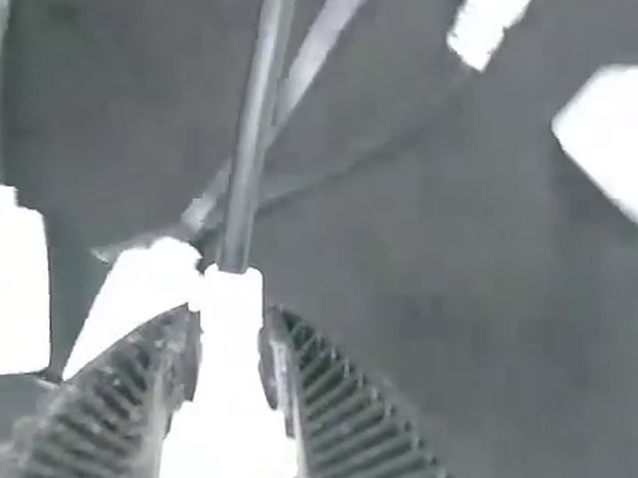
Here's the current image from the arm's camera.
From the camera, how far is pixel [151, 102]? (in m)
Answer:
0.215 m or so.
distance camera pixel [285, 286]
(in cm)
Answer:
Looks like 23.9 cm.
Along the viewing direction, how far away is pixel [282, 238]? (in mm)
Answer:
235 mm or so.
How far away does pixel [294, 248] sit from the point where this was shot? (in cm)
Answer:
About 23.7 cm from the camera.
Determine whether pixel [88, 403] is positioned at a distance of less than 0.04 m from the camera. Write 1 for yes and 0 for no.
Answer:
0
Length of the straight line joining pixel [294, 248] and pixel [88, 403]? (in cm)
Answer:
About 14.3 cm.
